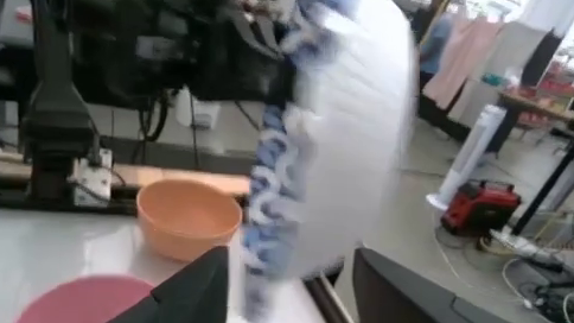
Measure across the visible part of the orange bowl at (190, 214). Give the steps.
True size ≈ 15.5 cm
Edges: (139, 220), (240, 220)
Size in the image = 240 - 139 = 101 px
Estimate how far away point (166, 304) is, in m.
0.070
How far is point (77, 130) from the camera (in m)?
0.540
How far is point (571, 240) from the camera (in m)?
3.305
